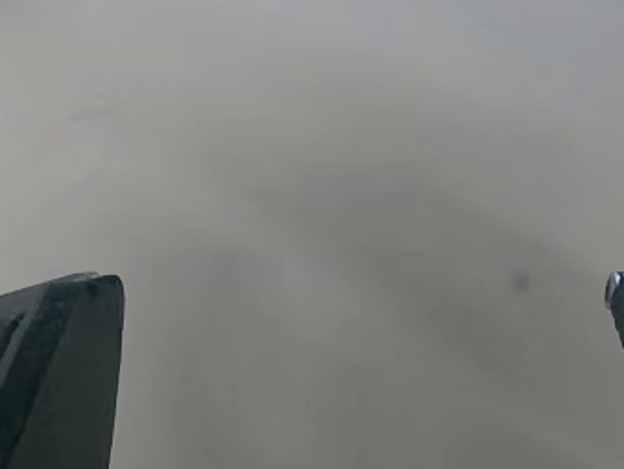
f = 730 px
what depth is the spot at pixel 106,338 at
[meters]
0.087 metres from the camera.
What distance is the spot at pixel 34,303 from the camera at (meters)?
That's 0.075 metres.
Depth to the spot at pixel 300,455, please. [meters]
It's about 0.121 metres away.
The spot at pixel 96,397: less than 0.04 metres from camera? Return a boolean.
False
How long would a straight line from the spot at pixel 6,338 to the spot at pixel 34,303 be (meters)?
Roughly 0.007 metres in a straight line.
